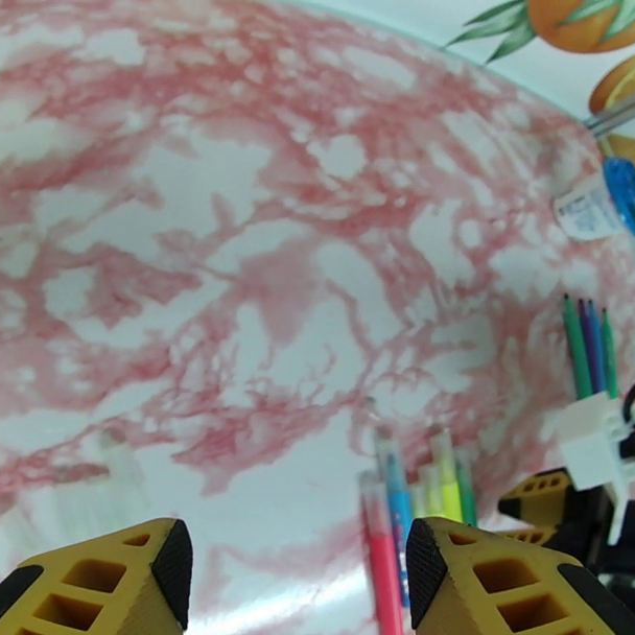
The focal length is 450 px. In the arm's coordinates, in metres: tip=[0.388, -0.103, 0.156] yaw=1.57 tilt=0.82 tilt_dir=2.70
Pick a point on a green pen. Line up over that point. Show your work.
Green pen: pixel (571, 321)
Spot straight below the gripper: (185, 474)
Offset right in the image ≈ 0.385 m
Offset up in the image ≈ 0.126 m
Image right, in the arm's axes = (cos(yaw), sin(yaw)) = (cos(1.57), sin(1.57)) = (0.001, 1.000)
Image up, in the arm's axes = (-sin(yaw), cos(yaw)) = (-1.000, 0.001)
Move = offset right · image right + offset up · image up = 0.385 · (0.001, 1.000) + 0.126 · (-1.000, 0.001) = (-0.126, 0.385) m
New position = tip + move = (0.388, -0.103) + (-0.126, 0.385) = (0.262, 0.282) m
Length of the move = √((-0.126)² + 0.385²) = 0.405 m
Lined up before the move (within 0.02 m)? 0.405 ≥ 0.02, so no
